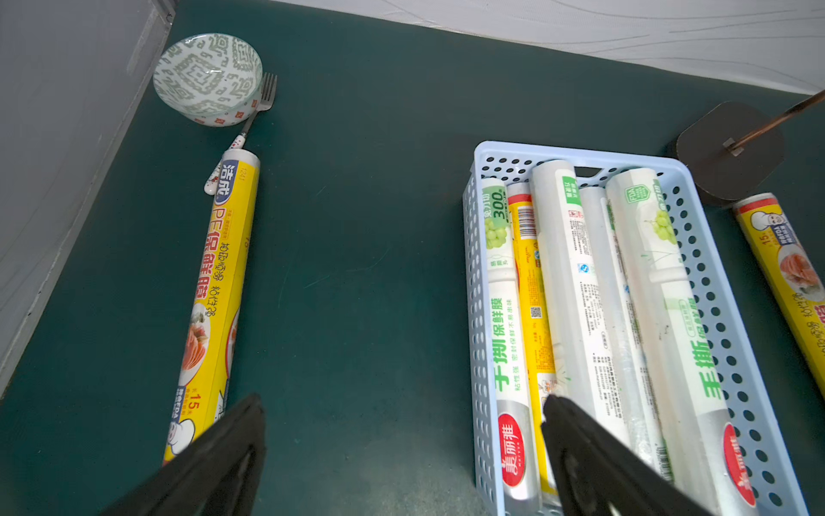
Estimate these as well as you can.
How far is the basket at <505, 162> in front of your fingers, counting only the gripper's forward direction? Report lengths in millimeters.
Looks like 274 mm.
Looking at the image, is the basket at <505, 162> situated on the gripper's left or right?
Confirmed: right.
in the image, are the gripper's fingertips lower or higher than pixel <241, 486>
The gripper's fingertips are higher in the image.
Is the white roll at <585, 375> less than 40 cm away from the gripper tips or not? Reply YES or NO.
YES.
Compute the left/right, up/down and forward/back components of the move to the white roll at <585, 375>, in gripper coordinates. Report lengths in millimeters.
The gripper should go 152 mm to the right, 114 mm down and 113 mm forward.
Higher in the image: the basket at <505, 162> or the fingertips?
The basket at <505, 162> is higher in the image.
